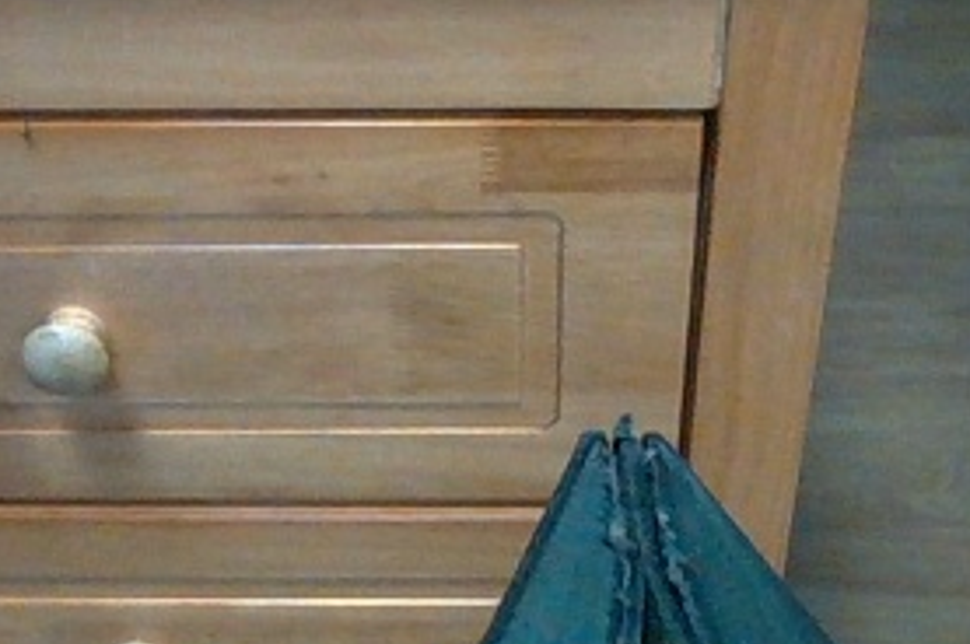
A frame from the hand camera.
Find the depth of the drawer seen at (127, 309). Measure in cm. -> 42.5
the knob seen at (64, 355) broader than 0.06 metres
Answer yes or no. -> No.
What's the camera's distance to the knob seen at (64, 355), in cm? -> 41.4
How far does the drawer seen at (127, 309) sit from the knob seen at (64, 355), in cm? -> 2.3
